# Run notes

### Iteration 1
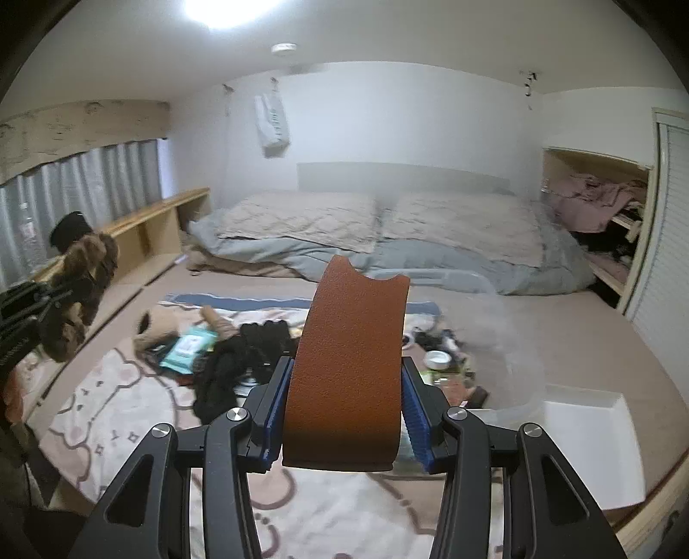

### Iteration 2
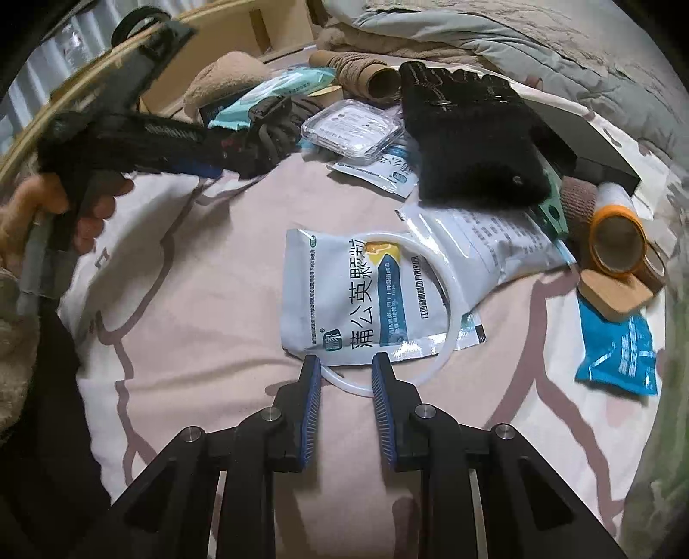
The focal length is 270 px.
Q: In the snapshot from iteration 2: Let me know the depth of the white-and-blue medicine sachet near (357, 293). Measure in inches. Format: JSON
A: {"value_in": 4}
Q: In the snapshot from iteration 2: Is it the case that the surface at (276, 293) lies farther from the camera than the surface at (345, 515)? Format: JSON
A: {"value": true}
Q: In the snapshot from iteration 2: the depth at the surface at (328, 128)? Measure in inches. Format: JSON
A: {"value_in": 8}
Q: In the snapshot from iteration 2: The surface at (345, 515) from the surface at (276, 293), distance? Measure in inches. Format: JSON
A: {"value_in": 4}
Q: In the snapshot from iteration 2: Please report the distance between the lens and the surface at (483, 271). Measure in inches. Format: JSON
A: {"value_in": 4}
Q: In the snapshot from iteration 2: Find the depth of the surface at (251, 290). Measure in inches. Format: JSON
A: {"value_in": 6}
